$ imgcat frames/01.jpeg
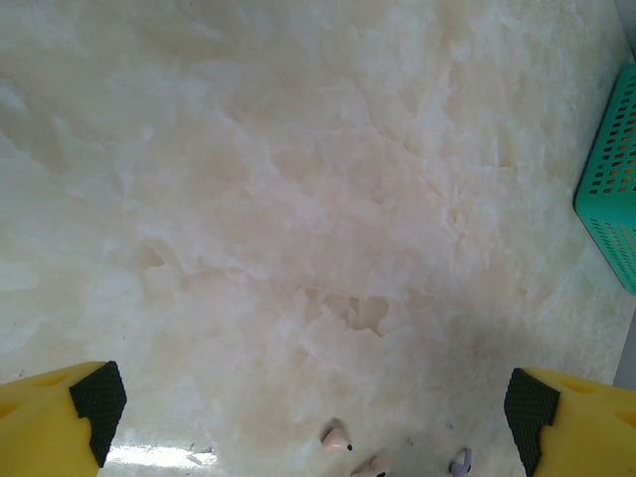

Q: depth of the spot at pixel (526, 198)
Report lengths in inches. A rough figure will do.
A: 15 in
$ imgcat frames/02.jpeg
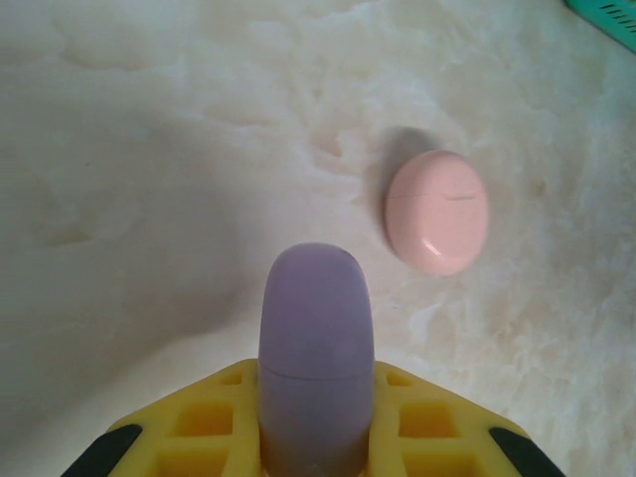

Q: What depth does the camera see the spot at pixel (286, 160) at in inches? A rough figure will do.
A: 5 in
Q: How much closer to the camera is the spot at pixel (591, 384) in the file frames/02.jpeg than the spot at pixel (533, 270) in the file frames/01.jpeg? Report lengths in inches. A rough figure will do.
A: 6 in
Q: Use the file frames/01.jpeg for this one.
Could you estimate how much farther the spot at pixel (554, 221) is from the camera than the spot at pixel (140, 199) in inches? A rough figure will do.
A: 10 in
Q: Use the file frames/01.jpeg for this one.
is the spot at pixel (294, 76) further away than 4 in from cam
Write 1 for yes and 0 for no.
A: 1
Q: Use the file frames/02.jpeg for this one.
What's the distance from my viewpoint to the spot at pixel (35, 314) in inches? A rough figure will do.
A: 4 in
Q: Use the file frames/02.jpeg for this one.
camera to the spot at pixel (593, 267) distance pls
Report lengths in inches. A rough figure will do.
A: 10 in
